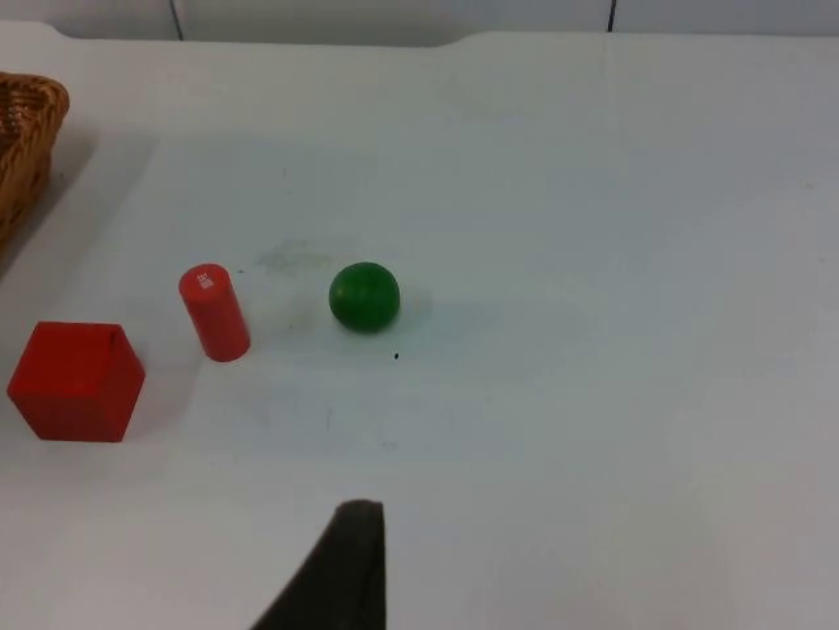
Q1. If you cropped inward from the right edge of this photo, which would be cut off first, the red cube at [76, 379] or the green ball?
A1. the green ball

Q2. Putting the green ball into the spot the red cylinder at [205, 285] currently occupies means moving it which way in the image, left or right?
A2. left

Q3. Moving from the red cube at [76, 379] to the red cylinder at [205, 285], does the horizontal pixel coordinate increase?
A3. yes

